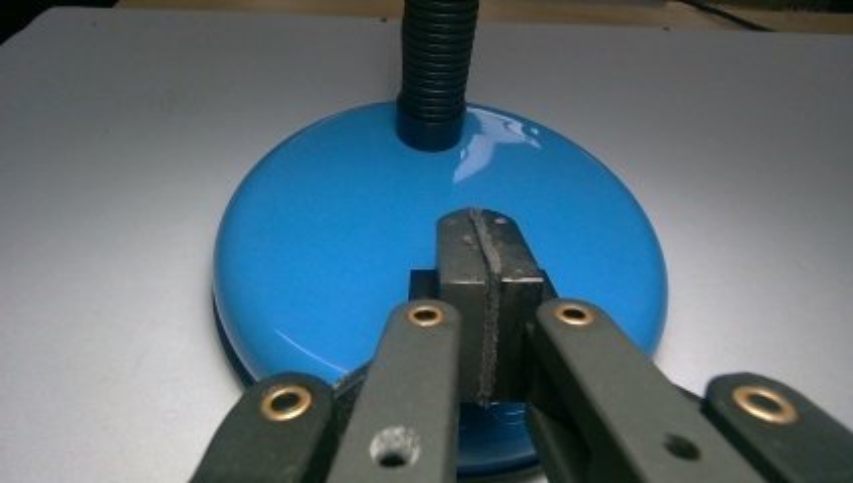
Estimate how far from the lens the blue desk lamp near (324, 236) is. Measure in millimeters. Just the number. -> 126
